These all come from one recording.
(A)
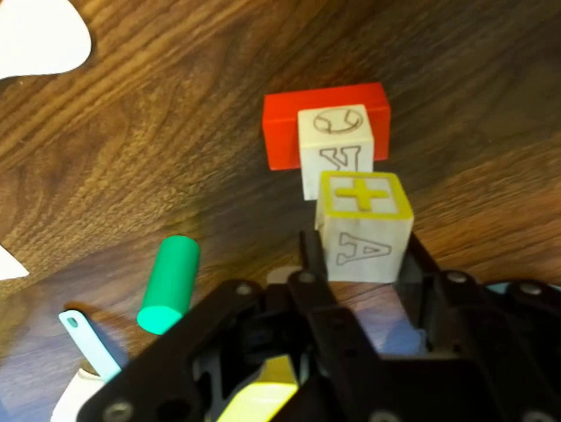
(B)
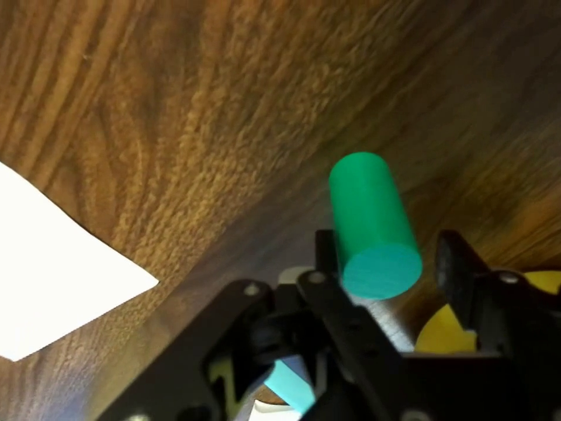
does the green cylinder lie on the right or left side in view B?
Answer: right
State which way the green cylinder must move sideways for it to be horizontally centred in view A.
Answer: right
